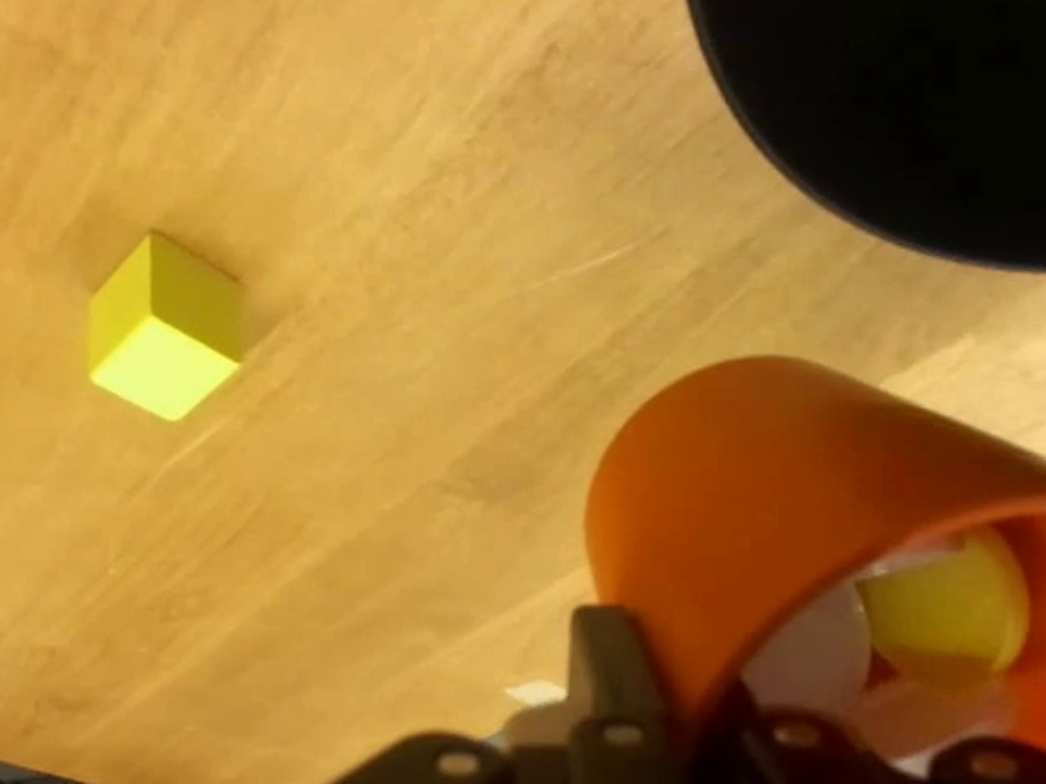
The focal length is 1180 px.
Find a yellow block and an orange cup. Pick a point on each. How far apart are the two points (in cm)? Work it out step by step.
Yellow block: at (164, 307), depth ≈ 30.6 cm
Orange cup: at (777, 475), depth ≈ 15.5 cm
Offset across the image ≈ 12.5 cm
Depth offset = 30.6 - 15.5 = 15.1 cm
Distance = √(offset across the image² + depth offset²) = √(12.5² + 15.1²) = 19.6 cm
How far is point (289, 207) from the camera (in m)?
0.305
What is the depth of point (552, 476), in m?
0.399
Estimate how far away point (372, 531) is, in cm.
43.4
